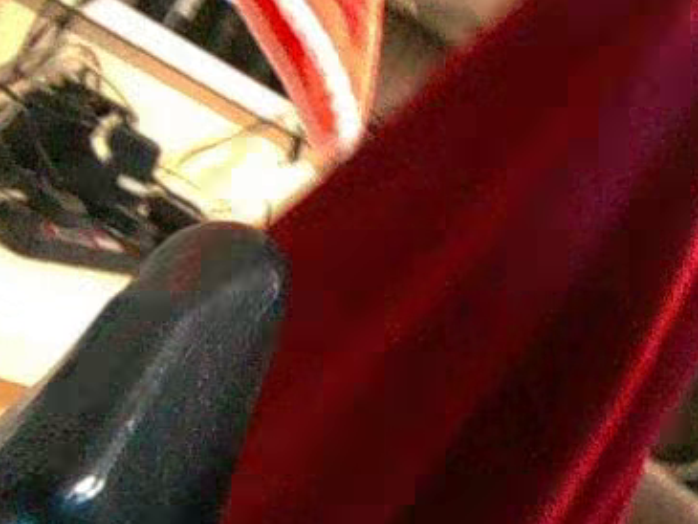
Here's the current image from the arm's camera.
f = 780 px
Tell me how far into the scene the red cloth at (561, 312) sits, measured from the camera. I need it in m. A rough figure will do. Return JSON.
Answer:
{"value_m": 0.12}
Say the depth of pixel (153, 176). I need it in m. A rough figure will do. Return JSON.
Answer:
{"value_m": 0.90}
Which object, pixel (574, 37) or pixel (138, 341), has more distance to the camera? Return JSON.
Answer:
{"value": "pixel (574, 37)"}
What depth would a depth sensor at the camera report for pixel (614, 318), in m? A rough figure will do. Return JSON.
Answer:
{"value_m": 0.12}
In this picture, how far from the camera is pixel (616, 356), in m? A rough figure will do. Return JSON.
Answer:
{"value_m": 0.12}
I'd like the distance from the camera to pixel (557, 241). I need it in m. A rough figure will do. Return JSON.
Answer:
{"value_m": 0.12}
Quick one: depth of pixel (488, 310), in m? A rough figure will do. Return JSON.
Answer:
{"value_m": 0.12}
